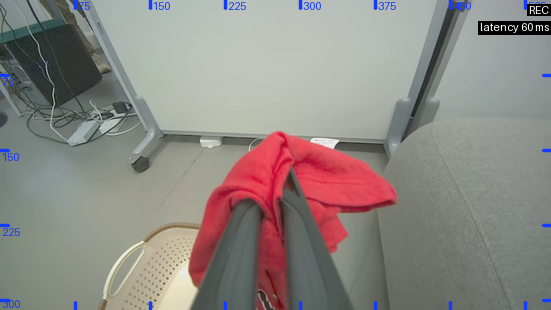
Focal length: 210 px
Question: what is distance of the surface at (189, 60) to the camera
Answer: Approx. 67.1 cm.

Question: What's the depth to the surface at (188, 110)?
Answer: Approx. 80.9 cm.

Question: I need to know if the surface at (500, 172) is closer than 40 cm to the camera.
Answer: Yes.

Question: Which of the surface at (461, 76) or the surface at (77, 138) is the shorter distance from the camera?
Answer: The surface at (461, 76).

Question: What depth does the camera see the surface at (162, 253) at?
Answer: Approx. 47.7 cm.

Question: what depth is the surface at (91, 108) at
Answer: Approx. 136.9 cm.

